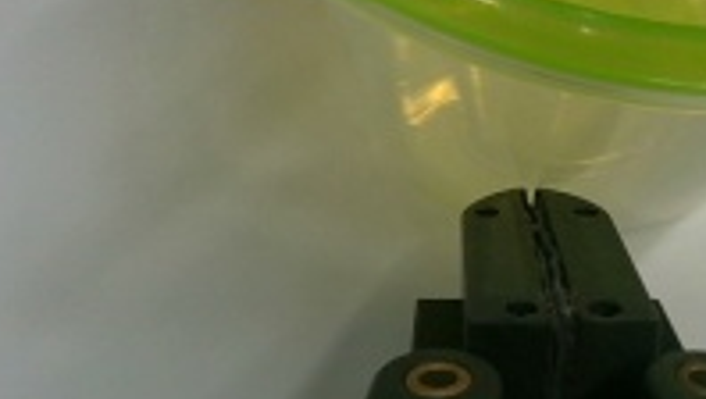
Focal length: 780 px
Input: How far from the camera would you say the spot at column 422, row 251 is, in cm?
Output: 12.5cm.
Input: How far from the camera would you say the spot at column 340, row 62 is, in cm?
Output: 13.7cm.
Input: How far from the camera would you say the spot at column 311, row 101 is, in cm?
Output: 14.0cm.
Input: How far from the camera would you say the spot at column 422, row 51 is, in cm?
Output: 13.7cm.
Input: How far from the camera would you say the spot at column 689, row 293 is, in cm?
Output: 12.0cm.
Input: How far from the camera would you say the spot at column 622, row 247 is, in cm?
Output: 8.6cm.
